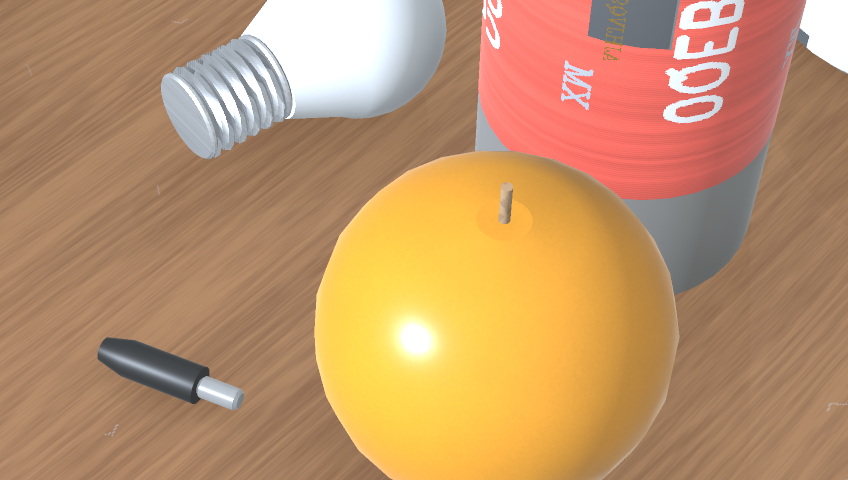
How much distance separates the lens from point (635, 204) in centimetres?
39.3

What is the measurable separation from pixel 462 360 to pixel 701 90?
87mm

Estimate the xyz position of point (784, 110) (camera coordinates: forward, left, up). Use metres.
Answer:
(0.469, -0.104, 0.037)

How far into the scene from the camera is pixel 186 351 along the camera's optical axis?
1.345 ft

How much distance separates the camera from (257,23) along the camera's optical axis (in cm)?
43.4

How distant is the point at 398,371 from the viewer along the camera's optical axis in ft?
1.098

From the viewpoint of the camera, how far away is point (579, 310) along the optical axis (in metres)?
0.332

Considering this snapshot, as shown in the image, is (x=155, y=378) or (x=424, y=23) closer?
(x=155, y=378)

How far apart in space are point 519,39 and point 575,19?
21 mm

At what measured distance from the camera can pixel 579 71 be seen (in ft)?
1.198

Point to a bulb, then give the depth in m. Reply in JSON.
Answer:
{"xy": [306, 68], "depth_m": 0.428}

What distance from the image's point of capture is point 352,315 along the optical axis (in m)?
0.343

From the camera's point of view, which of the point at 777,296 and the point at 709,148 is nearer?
the point at 709,148

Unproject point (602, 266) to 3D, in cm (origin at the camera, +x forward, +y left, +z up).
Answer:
(33.8, -3.7, -0.5)

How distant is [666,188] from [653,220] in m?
0.012

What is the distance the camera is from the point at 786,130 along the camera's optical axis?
46.4 centimetres

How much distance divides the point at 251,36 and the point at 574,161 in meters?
0.099

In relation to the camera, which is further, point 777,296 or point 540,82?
point 777,296
